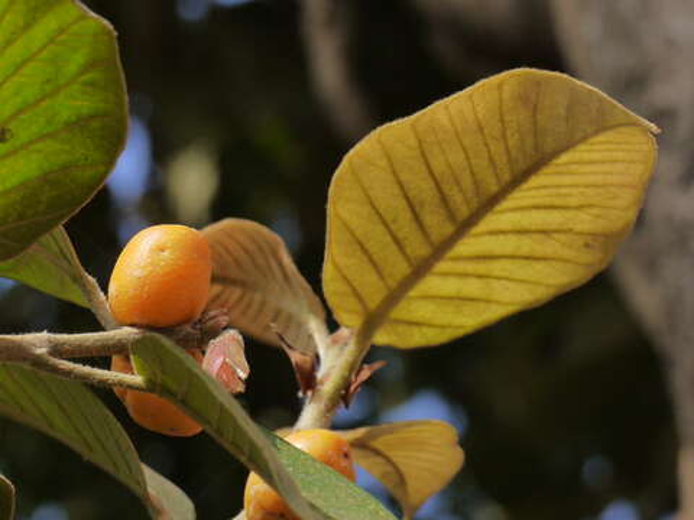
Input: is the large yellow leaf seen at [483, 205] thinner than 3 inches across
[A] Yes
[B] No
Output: A
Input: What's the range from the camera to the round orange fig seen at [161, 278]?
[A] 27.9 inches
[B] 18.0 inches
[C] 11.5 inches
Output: C
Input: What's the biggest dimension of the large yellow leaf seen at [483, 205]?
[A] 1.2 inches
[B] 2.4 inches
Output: B
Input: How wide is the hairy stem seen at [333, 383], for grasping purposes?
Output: 0.2 inches
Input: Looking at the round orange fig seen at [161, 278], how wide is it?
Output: 0.6 inches
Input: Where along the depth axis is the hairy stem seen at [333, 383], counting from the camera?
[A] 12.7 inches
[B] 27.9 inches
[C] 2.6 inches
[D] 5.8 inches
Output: A
